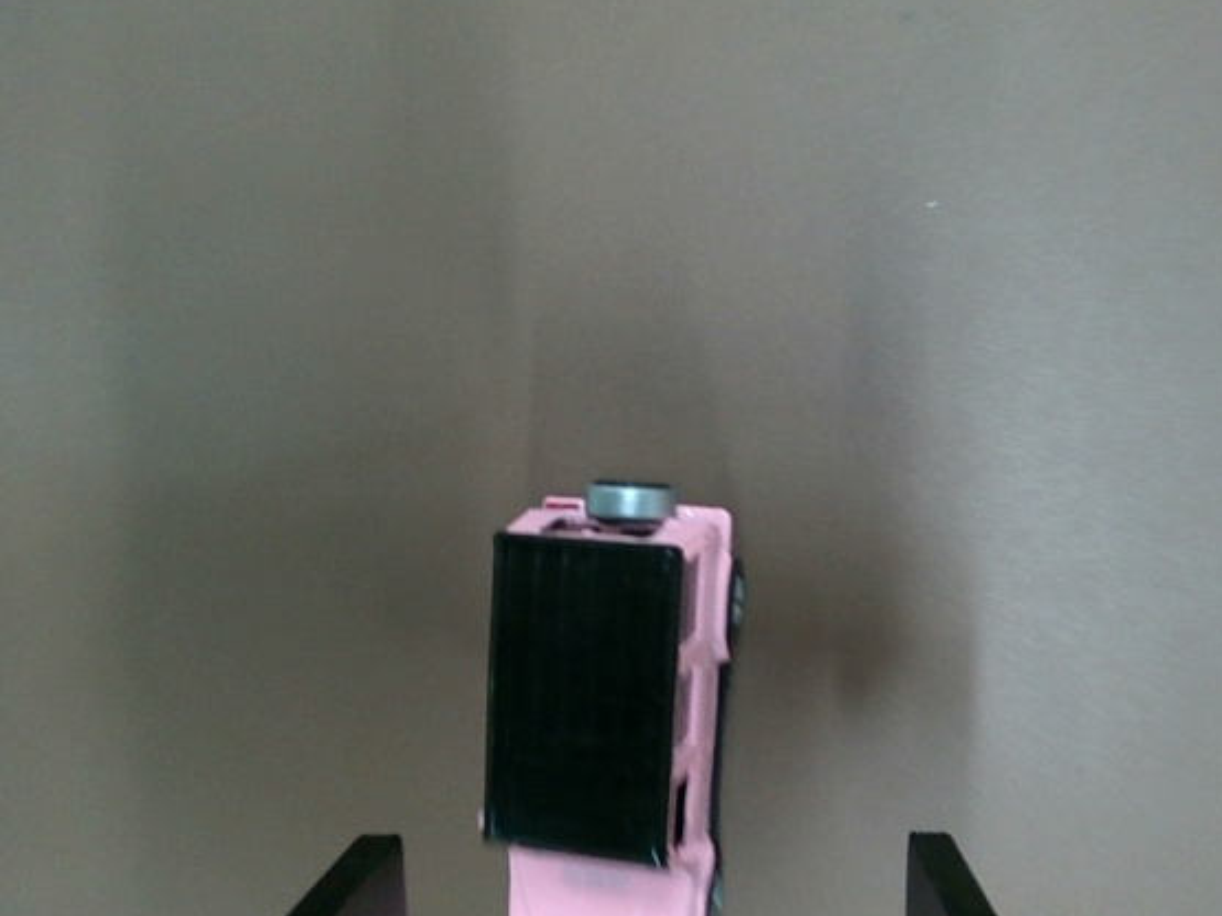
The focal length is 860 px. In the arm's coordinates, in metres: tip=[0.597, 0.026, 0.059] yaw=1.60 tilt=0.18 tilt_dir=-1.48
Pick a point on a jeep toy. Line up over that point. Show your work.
Jeep toy: at (606, 727)
Spot straight below the gripper: (684, 797)
Error right in the image ≈ -0.014 m
Error up in the image ≈ 0.017 m
Image right, in the arm's axes = (cos(yaw), sin(yaw)) = (cos(1.60), sin(1.60)) = (-0.029, 1.000)
Image up, in the arm's axes = (-sin(yaw), cos(yaw)) = (-1.000, -0.029)
Move = error right * image right + error up * image up = -0.014 * (-0.029, 1.000) + 0.017 * (-1.000, -0.029) = (-0.017, -0.014) m
Goal = tip + move = (0.597, 0.026) + (-0.017, -0.014) = (0.580, 0.012) m
Length of the move = sqrt((-0.017)^2 + (-0.014)^2) = 0.022 m
Already lined up (within 0.02 m)? 0.022 >= 0.02, so no
